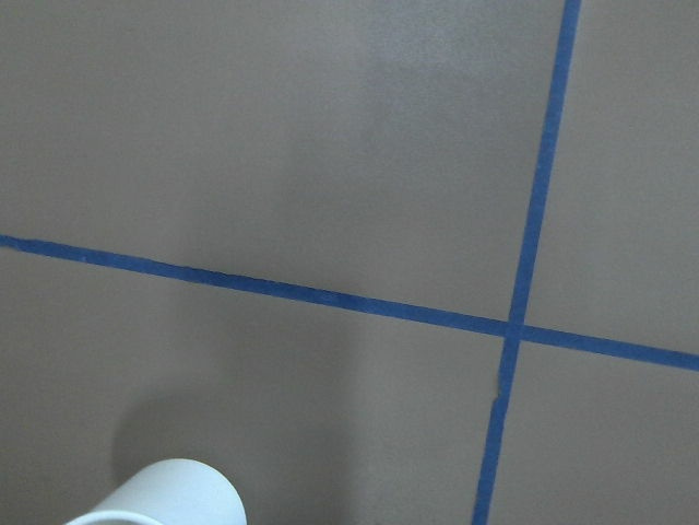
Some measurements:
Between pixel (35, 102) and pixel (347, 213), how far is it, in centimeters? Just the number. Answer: 22.2
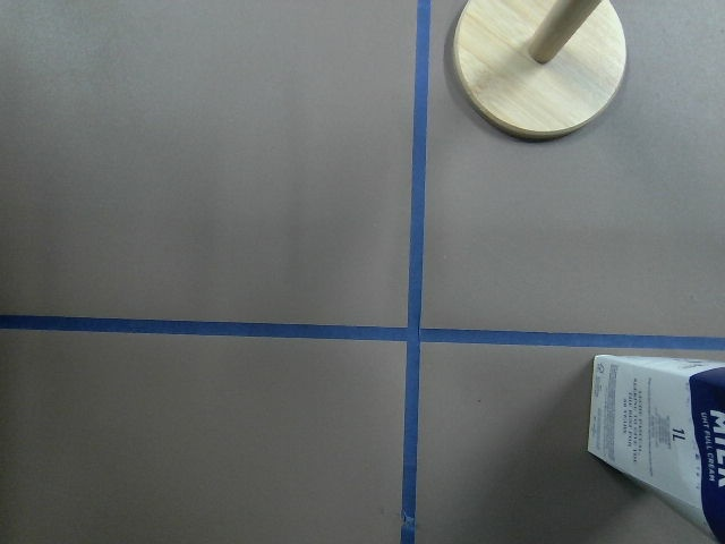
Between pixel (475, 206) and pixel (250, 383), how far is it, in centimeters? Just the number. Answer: 20.8
